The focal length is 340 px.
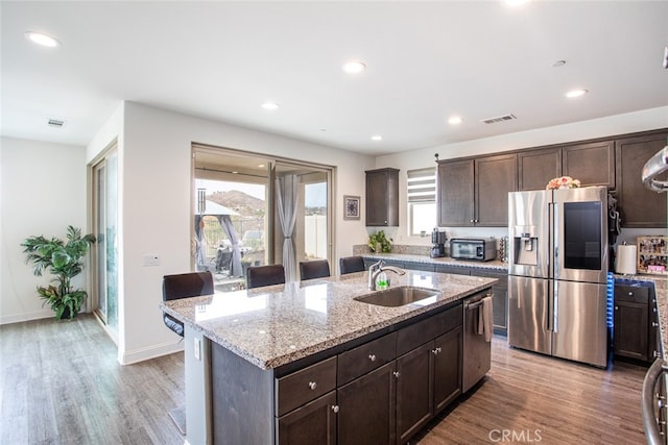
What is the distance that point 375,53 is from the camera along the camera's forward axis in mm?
2459

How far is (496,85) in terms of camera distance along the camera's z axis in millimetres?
3049

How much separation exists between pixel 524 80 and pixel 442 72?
0.77 meters

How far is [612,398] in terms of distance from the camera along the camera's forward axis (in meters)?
2.80

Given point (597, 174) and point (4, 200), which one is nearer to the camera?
point (597, 174)

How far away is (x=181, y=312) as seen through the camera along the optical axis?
2.02 m

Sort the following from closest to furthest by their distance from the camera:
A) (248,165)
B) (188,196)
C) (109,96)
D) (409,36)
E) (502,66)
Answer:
(409,36)
(502,66)
(109,96)
(188,196)
(248,165)

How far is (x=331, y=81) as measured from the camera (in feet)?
9.69

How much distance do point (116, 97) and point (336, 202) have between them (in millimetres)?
3323

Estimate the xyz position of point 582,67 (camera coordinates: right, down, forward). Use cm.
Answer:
(197, -123, 266)

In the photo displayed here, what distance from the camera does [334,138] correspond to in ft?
16.4

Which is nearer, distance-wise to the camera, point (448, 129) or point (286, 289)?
point (286, 289)

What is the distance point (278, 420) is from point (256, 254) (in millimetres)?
3455

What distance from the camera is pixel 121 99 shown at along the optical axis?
11.0 feet

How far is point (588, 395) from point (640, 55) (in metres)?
2.72

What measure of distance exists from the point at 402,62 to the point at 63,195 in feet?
18.4

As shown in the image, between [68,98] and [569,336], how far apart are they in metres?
5.65

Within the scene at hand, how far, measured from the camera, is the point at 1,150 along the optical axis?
4863 millimetres

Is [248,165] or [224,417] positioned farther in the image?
[248,165]

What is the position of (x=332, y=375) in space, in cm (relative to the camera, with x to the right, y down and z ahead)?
(-1, 74, 162)

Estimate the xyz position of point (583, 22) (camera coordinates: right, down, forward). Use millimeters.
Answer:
(1542, -1236, 2082)

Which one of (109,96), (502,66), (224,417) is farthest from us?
(109,96)

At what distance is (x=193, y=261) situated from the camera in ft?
13.0
